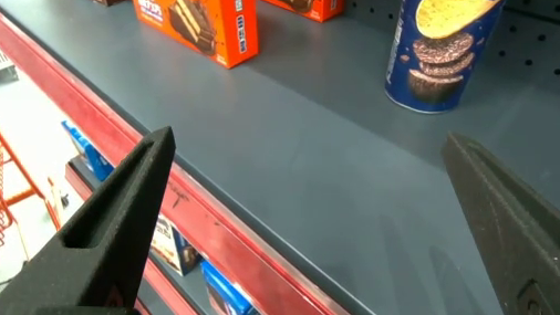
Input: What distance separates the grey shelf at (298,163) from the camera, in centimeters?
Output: roughly 30cm
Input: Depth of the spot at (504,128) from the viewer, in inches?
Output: roughly 13in
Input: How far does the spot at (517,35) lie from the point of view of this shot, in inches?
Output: roughly 14in
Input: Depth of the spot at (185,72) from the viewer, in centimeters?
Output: roughly 39cm
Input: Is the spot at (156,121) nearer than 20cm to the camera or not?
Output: no
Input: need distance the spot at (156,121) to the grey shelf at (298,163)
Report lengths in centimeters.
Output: roughly 14cm
